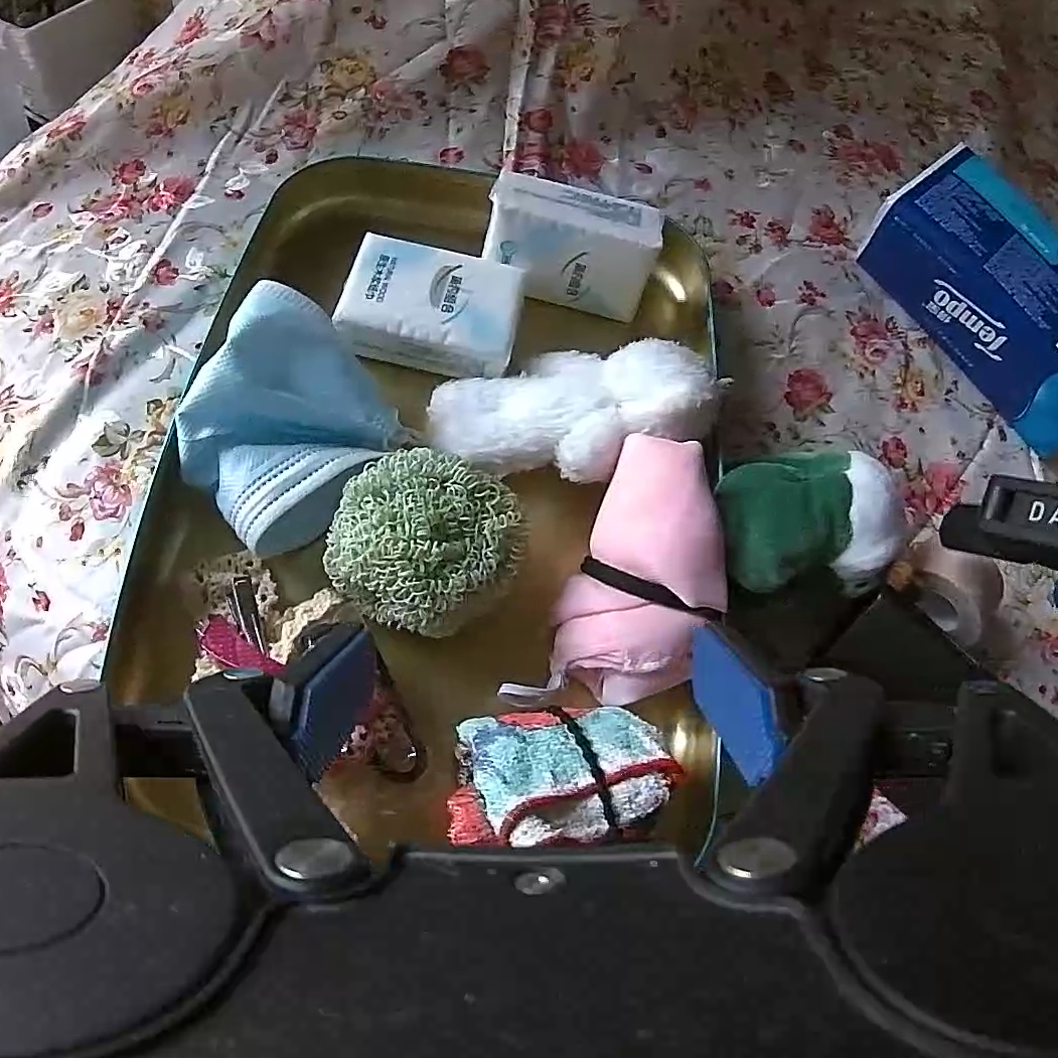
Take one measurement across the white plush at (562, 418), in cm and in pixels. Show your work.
Physical size ~ 11.2 cm
Edges: (427, 438), (719, 397)
Apparent size = sqrt((719 - 427)**2 + (438 - 397)**2) = 295 px
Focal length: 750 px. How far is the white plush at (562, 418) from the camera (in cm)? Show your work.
Depth = focal length * physical size / apparent size = 750 * 11.2 / 295 = 28.5 cm
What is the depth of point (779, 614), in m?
0.27
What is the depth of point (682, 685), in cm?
25.8
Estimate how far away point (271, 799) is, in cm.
6.9
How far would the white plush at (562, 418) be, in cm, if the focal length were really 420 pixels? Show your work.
Depth = focal length * physical size / apparent size = 420 * 11.2 / 295 = 15.9 cm
